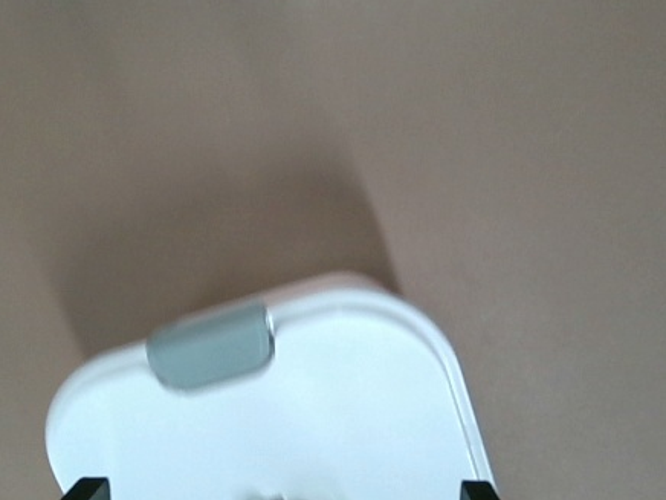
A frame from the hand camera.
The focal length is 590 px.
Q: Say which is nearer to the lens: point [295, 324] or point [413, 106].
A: Point [295, 324] is the nearer one.
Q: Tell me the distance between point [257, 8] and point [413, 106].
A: Just about 125 millimeters.
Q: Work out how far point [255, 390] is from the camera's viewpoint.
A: It's about 304 millimeters away.
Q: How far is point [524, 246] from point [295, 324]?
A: My estimate is 221 millimeters.
